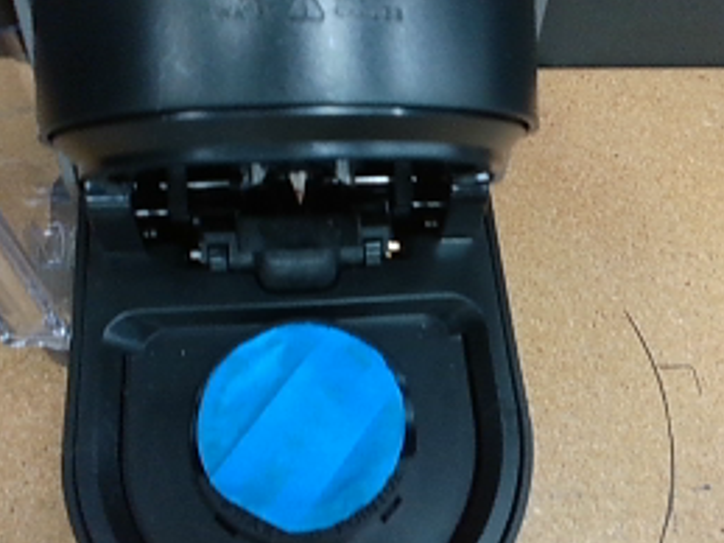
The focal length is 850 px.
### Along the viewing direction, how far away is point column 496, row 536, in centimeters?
21.6 cm

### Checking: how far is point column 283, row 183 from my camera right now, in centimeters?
22.2 cm

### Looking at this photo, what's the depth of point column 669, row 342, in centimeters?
54.0 cm

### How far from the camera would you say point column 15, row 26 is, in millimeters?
247 mm

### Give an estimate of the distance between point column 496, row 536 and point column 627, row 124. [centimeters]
45.9 cm

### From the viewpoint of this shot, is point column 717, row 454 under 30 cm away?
no

